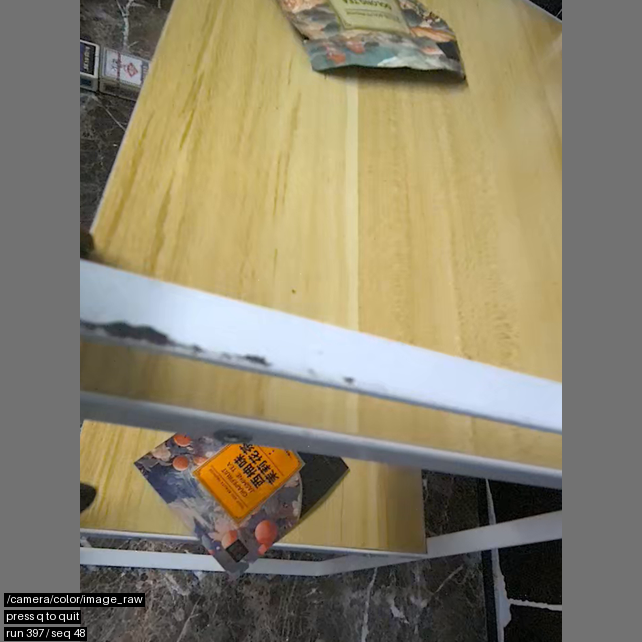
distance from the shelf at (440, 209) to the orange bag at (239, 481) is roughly 18 centimeters
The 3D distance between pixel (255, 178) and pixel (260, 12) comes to 8 centimeters.
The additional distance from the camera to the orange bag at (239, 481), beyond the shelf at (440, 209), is 10 centimeters.
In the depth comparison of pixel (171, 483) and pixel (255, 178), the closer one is pixel (255, 178).
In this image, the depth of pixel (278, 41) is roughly 16 centimeters.
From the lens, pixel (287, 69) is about 16 centimeters away.
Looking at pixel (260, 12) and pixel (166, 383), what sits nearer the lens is pixel (166, 383).
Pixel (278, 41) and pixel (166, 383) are 13 centimeters apart.
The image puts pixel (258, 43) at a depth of 16 centimeters.
